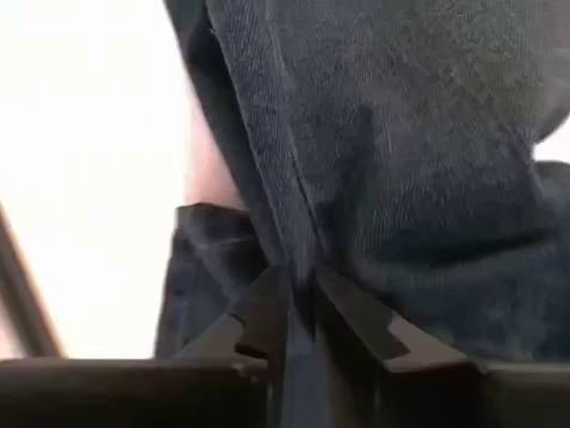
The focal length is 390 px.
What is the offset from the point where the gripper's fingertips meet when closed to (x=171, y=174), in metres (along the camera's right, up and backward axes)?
(-0.062, 0.039, -0.084)

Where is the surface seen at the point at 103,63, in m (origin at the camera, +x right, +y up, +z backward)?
(-0.089, 0.073, -0.183)

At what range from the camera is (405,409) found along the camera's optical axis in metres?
0.054

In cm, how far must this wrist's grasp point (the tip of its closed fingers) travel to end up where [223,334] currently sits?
4.7

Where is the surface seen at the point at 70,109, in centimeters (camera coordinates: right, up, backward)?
(-10.5, 5.1, -18.2)

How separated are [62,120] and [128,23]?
0.058 meters

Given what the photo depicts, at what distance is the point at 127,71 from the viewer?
185mm

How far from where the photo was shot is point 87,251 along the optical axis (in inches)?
7.38

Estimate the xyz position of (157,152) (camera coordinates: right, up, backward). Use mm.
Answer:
(-65, 31, -191)

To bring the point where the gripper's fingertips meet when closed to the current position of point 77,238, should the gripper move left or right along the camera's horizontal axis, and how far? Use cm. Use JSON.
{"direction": "left", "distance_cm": 10.8}

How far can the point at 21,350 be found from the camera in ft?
0.577

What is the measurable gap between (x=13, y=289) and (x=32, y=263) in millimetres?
15

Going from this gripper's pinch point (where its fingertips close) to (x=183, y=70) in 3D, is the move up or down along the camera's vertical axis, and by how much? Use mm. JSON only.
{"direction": "up", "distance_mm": 90}

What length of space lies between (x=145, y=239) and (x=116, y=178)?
0.110 ft

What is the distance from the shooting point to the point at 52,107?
0.181 metres

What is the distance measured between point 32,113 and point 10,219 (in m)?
0.052

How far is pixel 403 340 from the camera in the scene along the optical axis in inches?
2.56

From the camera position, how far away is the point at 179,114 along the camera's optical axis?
191 millimetres

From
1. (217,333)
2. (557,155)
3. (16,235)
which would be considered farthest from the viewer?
(557,155)

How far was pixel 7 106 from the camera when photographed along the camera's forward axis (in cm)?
17.6

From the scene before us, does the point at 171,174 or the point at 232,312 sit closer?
the point at 232,312

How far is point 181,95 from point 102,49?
0.043m

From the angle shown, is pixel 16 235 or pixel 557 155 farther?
pixel 557 155

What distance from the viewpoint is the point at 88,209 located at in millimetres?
186

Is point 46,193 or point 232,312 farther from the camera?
point 46,193

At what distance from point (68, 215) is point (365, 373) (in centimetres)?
17.1

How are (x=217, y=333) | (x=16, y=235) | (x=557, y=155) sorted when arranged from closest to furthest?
(x=217, y=333), (x=16, y=235), (x=557, y=155)
